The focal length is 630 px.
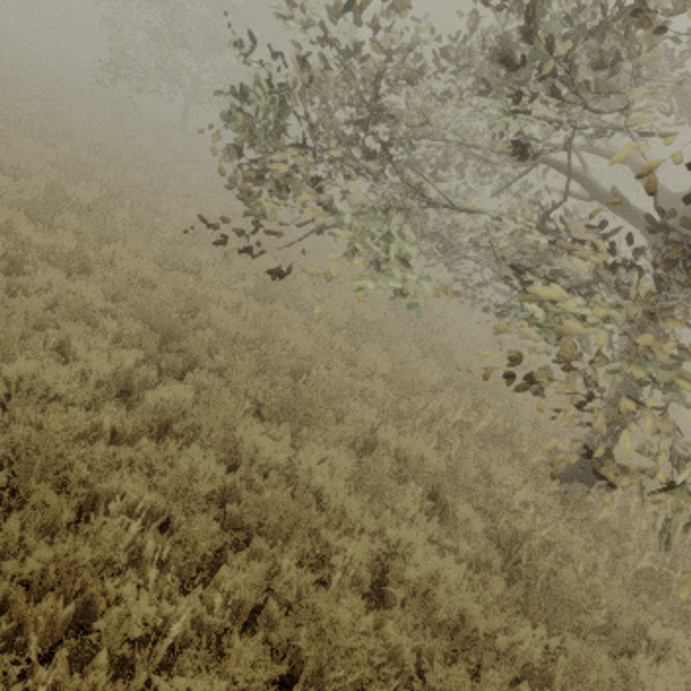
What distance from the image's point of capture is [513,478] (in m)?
8.45

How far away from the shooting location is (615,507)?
969 centimetres

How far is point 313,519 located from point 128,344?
3354 millimetres

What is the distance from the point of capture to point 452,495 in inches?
317

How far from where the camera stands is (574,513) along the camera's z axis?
26.1 ft

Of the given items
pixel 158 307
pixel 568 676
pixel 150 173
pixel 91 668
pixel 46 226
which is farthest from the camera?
pixel 150 173

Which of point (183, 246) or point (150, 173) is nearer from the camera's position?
point (183, 246)

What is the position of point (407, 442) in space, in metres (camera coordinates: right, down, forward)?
(0.77, 1.16, 8.23)

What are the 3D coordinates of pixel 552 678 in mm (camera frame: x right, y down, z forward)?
(1775, 2802, 5958)

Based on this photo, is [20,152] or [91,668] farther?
[20,152]

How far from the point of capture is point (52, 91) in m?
27.3

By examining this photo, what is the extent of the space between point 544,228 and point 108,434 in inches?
229

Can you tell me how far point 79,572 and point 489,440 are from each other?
7110mm

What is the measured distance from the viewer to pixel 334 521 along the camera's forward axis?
21.2 ft

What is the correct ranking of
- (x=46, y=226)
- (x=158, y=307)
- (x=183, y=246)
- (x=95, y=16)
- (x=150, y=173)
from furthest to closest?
(x=95, y=16) > (x=150, y=173) > (x=183, y=246) > (x=46, y=226) > (x=158, y=307)

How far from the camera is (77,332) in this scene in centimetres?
782

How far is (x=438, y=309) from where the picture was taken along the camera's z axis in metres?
17.9

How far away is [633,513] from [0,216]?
1102 cm

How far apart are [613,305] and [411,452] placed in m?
3.14

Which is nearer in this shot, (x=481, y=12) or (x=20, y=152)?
(x=20, y=152)

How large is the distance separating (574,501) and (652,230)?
4079mm

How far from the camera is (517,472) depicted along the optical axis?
28.6 feet
